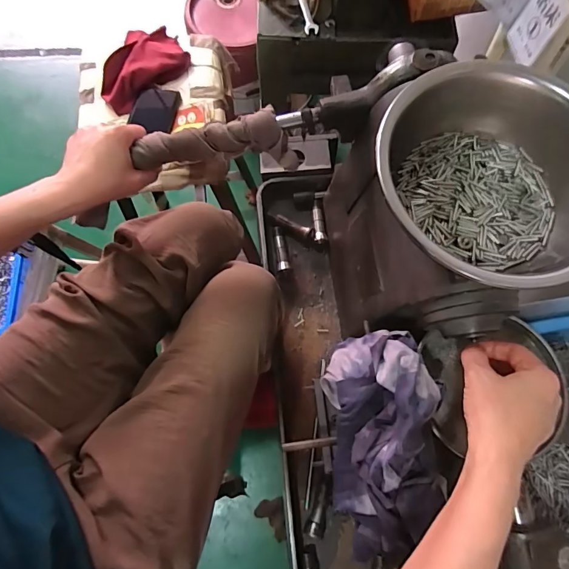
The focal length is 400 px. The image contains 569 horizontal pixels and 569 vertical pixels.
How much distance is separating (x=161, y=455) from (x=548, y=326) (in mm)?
464

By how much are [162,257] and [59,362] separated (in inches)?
6.10

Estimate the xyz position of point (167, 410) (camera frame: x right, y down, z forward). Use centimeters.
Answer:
(-12.1, 12.9, 42.1)

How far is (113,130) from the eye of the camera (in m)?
0.405

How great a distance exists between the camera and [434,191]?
34.0 cm

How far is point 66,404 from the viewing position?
1.438 feet

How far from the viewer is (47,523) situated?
1.075ft

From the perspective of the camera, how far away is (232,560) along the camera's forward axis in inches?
43.69

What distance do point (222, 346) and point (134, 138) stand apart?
24.0 centimetres

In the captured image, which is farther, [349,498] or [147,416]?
[147,416]

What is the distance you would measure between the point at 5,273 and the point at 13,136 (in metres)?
0.594

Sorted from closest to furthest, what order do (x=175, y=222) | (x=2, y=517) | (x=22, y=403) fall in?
1. (x=2, y=517)
2. (x=22, y=403)
3. (x=175, y=222)

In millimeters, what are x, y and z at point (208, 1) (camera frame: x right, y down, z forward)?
(-241, -890, 1245)

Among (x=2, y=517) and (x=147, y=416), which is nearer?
(x=2, y=517)

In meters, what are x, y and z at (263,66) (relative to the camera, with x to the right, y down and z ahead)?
(-0.043, -0.432, 0.785)

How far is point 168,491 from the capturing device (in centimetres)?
39.3

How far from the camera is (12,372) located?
1.379 feet

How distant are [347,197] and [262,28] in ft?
1.412

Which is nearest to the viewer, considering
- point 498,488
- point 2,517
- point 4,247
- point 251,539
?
point 498,488

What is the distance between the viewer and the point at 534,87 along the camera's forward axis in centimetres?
30.3

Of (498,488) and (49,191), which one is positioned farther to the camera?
(49,191)

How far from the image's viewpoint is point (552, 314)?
483mm
